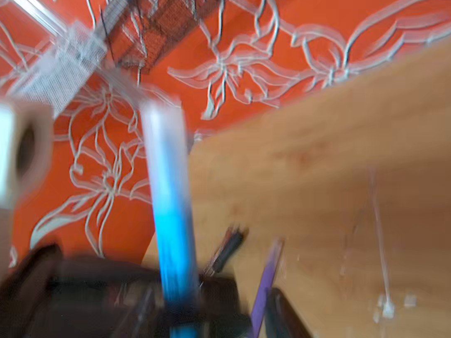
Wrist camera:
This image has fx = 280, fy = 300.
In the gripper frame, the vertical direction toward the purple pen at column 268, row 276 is down.
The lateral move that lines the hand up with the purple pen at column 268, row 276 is 8.4 cm right.
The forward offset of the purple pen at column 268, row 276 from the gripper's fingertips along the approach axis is 20.8 cm.
